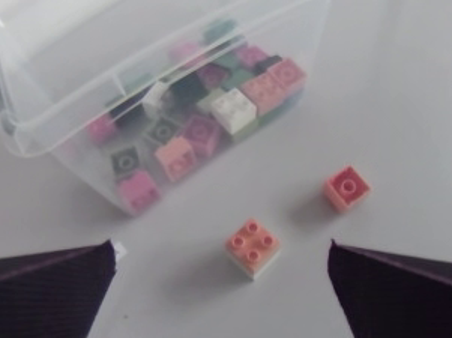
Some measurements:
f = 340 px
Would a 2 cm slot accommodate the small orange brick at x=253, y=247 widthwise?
Nope.
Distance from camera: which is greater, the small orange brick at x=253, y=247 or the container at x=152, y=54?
The small orange brick.
